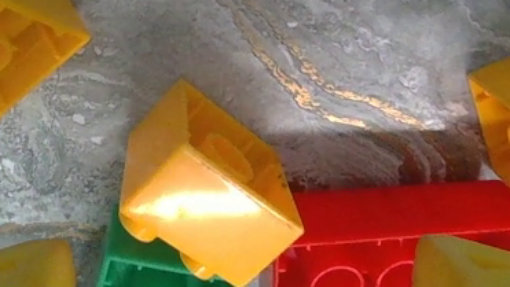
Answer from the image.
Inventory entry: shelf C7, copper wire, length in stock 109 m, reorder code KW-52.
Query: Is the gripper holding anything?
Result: No, the gripper does not appear to be holding anything.
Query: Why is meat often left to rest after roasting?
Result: Resting lets the juices settle back through the meat, so less is lost when it is cut.
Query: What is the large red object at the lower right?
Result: It is a red toy building brick.
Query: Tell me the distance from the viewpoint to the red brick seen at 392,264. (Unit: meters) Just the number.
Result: 0.125
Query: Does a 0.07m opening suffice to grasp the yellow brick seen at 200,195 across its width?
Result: Yes.
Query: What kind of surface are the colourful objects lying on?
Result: They are lying on a grey, marble-patterned surface.
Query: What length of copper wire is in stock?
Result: There is 109 m of copper wire in stock.
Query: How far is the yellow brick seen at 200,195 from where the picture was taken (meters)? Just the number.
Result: 0.100
